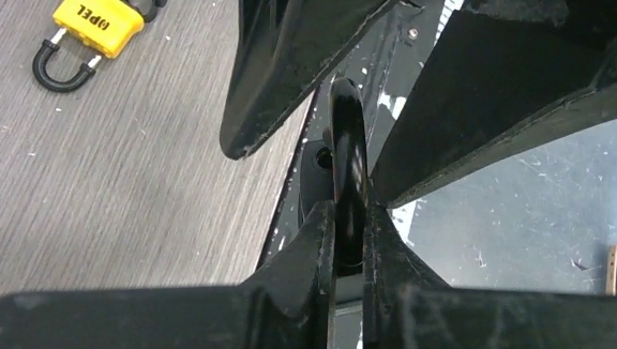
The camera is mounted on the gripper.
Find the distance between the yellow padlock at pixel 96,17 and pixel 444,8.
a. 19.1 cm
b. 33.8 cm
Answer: b
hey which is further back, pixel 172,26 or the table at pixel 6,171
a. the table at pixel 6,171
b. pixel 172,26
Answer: b
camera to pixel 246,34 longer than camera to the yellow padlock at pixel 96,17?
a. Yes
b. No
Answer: b
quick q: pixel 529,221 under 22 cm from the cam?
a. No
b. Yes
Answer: a
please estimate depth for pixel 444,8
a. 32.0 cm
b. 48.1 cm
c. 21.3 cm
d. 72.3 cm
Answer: b
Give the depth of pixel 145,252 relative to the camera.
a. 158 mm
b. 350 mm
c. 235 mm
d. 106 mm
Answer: b
